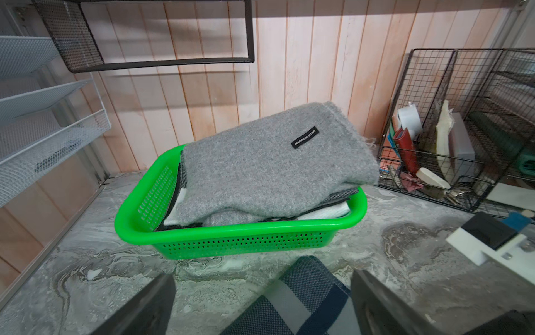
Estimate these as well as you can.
In the pointing direction, the distance still to close between the jaws and the basket located at (143,208) is 18.6 centimetres.
In the pointing direction, the distance still to close between the jaws and the cloth located at (260,170) is 21.1 centimetres.
The arm's lateral step to align the jaws with the cloth located at (260,170) is 0.4 centimetres to the left.
Seen from the wrist camera, the basket located at (143,208) is offset from the fingertips by 19.6 centimetres to the left.
